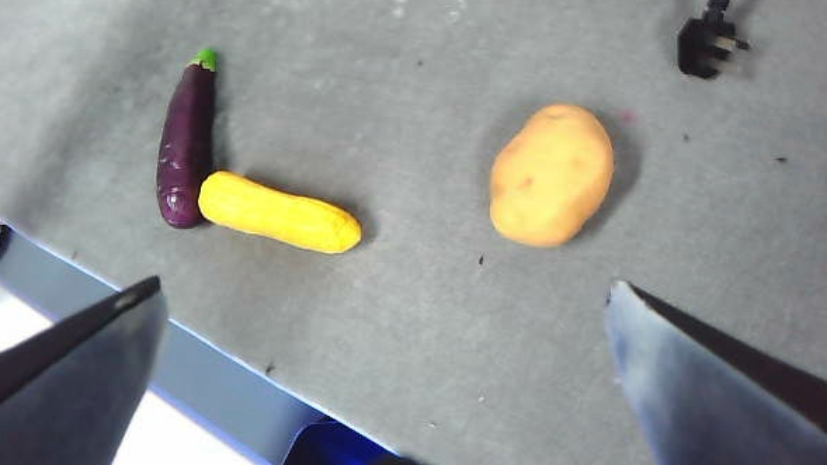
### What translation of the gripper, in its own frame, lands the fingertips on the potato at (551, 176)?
93 millimeters to the right, then 62 millimeters down, then 221 millimeters forward

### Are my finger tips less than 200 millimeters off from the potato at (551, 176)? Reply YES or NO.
NO

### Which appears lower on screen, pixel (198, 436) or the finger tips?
pixel (198, 436)

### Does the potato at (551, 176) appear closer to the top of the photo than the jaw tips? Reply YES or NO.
YES

